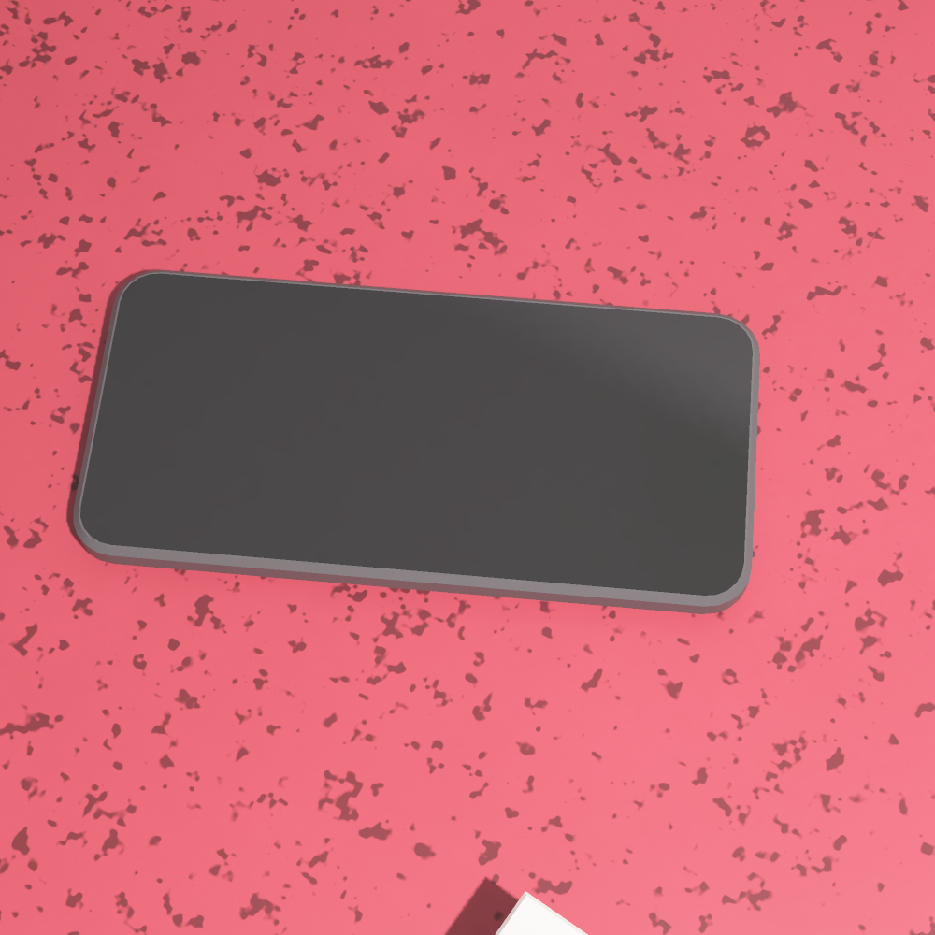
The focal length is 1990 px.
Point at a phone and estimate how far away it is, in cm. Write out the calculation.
Pixel: (424, 441)
Edge pixels: (93, 411), (755, 467)
Size in pixels = sqrt((755 - 93)^2 + (467 - 411)^2) = 664 px
True size ≈ 15.3 cm
Depth = focal length * true size / size in pixels = 1990 * 15.3 / 664 = 45.9 cm
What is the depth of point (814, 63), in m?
0.510
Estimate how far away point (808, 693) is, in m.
0.439
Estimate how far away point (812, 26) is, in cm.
51.4
